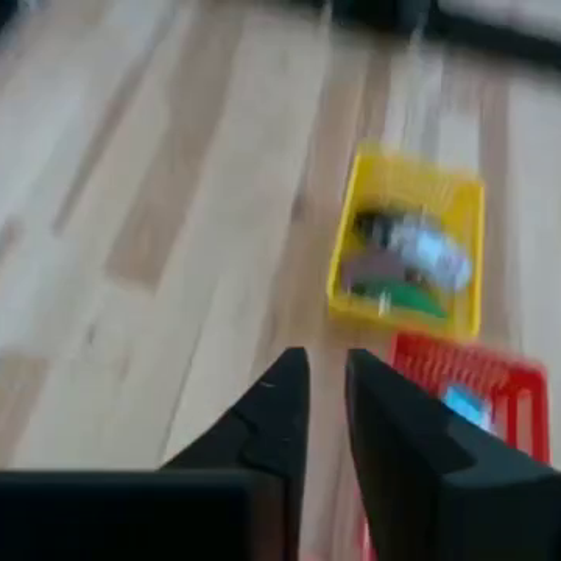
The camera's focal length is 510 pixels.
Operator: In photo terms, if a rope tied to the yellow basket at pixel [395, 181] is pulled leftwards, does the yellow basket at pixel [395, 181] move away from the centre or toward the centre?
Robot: Toward the centre
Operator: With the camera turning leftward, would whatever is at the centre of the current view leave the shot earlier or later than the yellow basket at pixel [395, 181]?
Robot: Later
